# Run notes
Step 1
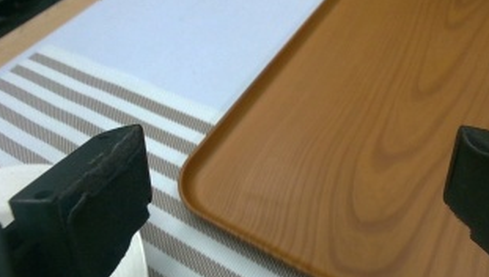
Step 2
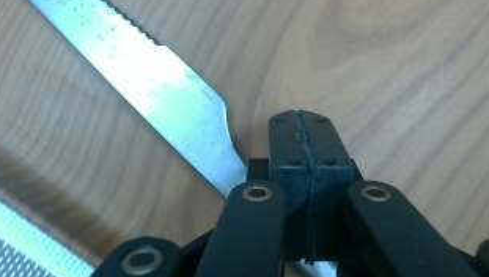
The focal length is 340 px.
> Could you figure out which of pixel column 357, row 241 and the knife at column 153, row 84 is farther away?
The knife at column 153, row 84.
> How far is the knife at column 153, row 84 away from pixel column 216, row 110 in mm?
21 millimeters.
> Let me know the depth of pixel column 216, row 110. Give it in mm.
111 millimeters.
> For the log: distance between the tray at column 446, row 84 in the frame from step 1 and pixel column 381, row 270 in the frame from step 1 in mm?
168 millimeters.
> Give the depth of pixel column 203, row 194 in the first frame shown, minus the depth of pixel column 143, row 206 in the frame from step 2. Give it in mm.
129 millimeters.
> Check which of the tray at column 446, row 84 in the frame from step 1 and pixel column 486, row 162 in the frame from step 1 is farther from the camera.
The tray at column 446, row 84 in the frame from step 1.
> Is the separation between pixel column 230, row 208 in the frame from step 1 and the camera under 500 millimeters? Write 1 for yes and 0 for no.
1
